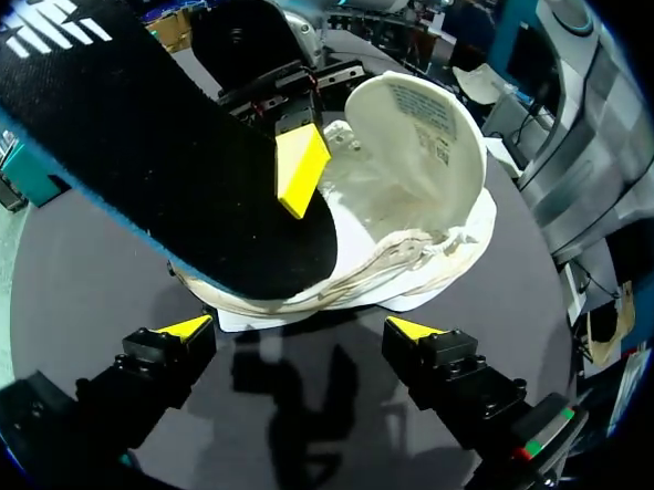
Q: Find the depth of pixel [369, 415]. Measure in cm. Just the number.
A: 15.8
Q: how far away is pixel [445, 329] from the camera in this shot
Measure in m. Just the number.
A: 0.196
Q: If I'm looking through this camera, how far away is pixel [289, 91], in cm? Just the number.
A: 12.2
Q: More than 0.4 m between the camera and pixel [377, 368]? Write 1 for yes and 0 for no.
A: 0
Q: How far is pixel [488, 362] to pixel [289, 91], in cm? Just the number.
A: 30.2
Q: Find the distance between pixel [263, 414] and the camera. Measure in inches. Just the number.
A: 5.9
